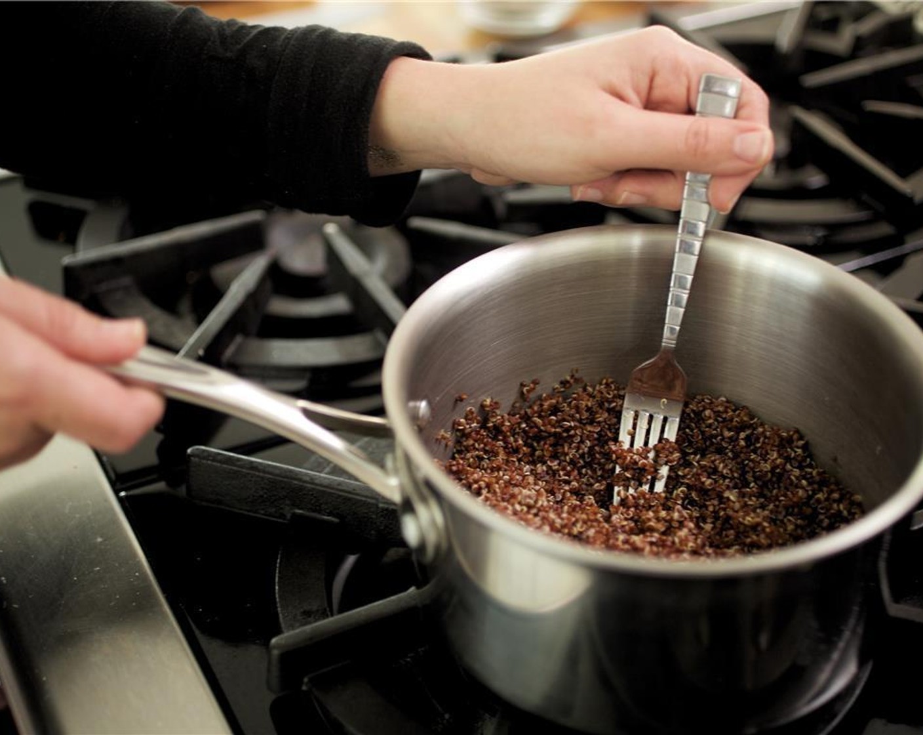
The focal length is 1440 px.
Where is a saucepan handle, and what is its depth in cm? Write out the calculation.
Position in the image: (265, 411)
Endpoints: (110, 366), (398, 480)
Size in the image = sqrt((398 - 110)^2 + (480 - 366)^2) = 310 px
Actual size ≈ 10.0 cm
Distance = focal length * actual size / size in the image = 1440 * 10.0 / 310 = 46.5 cm
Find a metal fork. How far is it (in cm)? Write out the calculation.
Position in the image: (663, 370)
Endpoints: (615, 499), (722, 78)
Size in the image = sqrt((722 - 615)^2 + (499 - 78)^2) = 434 px
Actual size ≈ 17.3 cm
Distance = focal length * actual size / size in the image = 1440 * 17.3 / 434 = 57.4 cm
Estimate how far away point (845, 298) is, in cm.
51.8
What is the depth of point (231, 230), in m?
0.696
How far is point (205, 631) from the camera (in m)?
0.530
